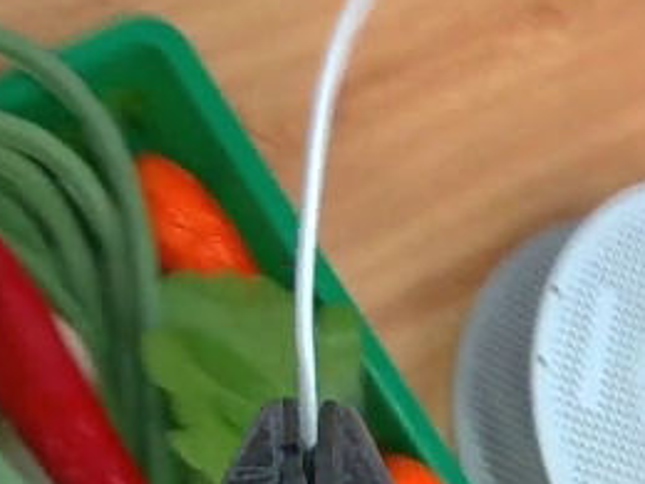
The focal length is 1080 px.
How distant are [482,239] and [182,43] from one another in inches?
6.98

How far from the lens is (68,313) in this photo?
15.03 inches

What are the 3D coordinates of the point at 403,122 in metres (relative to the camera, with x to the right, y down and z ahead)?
(0.037, -0.055, 0.501)

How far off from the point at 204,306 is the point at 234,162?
54 millimetres

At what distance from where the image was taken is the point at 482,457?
1.486 feet

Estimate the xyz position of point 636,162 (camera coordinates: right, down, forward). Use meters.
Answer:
(0.159, -0.040, 0.548)

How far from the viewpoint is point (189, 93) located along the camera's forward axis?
0.395 metres

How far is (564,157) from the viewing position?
1.743 ft

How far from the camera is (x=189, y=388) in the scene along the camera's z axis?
0.339 m

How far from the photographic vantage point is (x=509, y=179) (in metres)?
0.515

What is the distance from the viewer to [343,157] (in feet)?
1.588

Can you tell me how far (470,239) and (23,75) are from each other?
22.0 centimetres

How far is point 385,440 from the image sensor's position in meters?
0.393

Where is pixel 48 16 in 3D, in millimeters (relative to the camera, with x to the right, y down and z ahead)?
(-113, -93, 448)

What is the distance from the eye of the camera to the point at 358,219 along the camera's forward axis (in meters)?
0.479

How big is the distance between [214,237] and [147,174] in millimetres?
33
